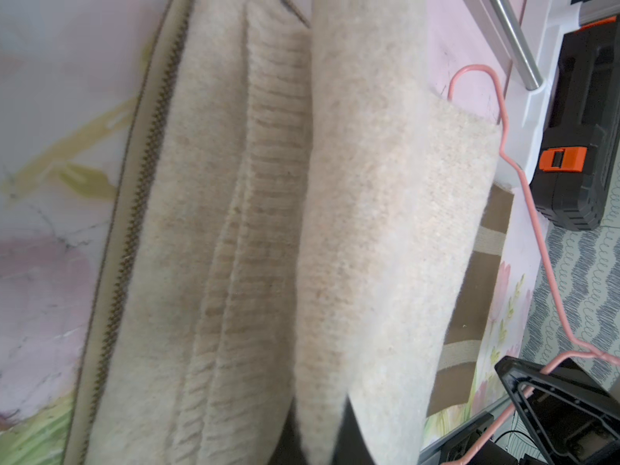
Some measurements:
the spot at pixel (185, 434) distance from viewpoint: 12 centimetres
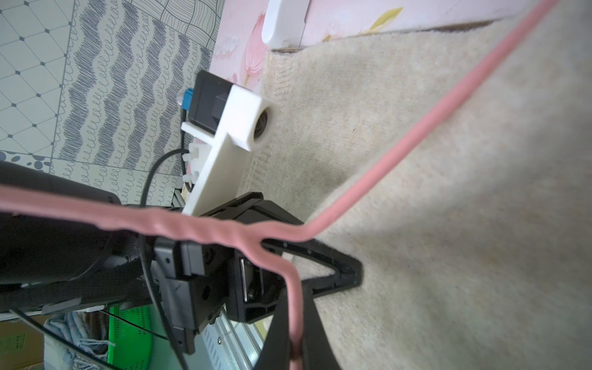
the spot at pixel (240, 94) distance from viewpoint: 12 centimetres
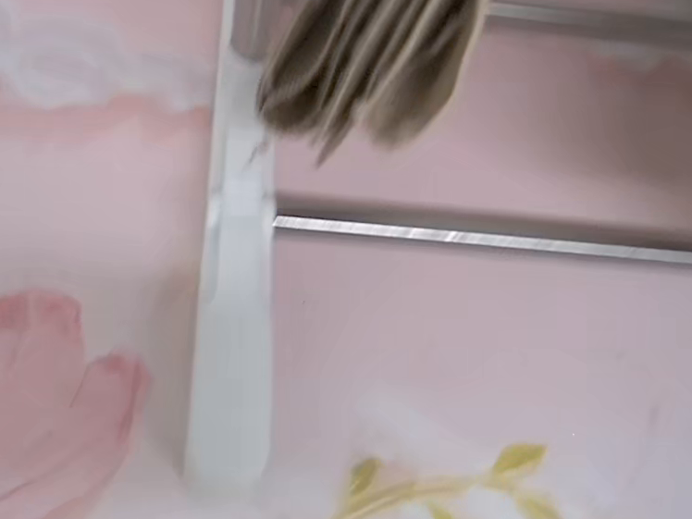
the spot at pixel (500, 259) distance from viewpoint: 36 centimetres
